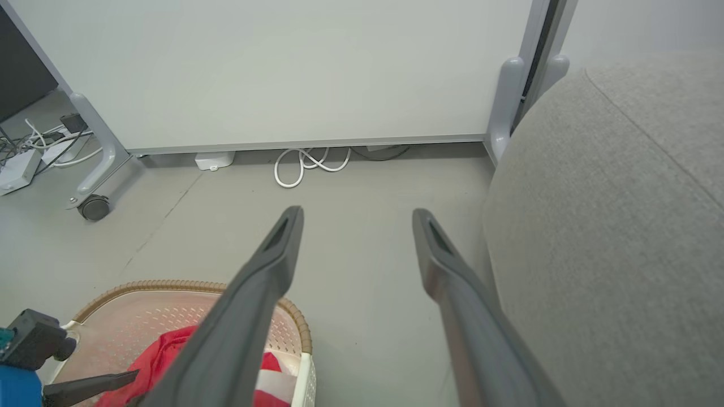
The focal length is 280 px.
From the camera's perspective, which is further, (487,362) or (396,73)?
(396,73)

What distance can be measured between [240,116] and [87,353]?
19.60 inches

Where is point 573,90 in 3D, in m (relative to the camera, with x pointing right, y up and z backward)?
(0.192, 0.100, -0.240)

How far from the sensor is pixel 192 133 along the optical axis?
0.68m

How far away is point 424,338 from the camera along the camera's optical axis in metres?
0.41

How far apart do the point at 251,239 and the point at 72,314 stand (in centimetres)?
34.8

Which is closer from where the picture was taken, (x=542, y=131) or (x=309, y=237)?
(x=542, y=131)

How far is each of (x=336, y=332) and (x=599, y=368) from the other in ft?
1.12

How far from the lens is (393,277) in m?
0.48

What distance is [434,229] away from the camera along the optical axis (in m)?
0.09

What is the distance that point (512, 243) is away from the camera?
11.15 inches

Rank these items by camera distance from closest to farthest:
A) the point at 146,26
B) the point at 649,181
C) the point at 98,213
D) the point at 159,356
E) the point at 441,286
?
1. the point at 441,286
2. the point at 649,181
3. the point at 159,356
4. the point at 146,26
5. the point at 98,213

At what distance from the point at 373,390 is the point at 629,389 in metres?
0.31

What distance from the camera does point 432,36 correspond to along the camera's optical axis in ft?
1.60

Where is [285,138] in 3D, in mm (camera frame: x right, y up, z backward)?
(-176, 152, -667)

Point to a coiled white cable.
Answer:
(305,166)

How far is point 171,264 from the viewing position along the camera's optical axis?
54.5 cm

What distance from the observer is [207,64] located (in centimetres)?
55.3
